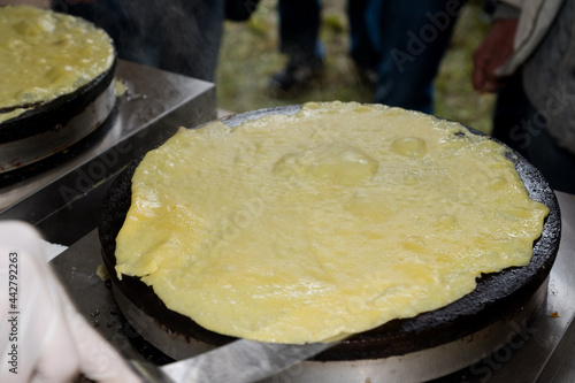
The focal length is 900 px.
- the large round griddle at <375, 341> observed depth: 0.739 metres
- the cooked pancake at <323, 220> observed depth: 0.825 metres
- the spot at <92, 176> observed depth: 0.982 metres
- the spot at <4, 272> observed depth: 0.744 metres
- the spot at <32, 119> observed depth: 0.930 metres
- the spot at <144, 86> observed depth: 1.086 metres
